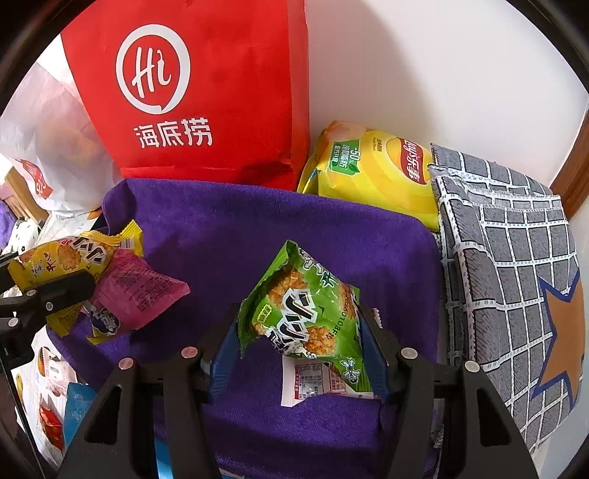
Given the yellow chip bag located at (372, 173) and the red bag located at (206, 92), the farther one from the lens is the yellow chip bag.
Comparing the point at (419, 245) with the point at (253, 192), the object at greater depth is the point at (253, 192).
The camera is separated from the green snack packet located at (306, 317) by 9 centimeters.
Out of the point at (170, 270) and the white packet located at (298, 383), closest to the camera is the white packet located at (298, 383).
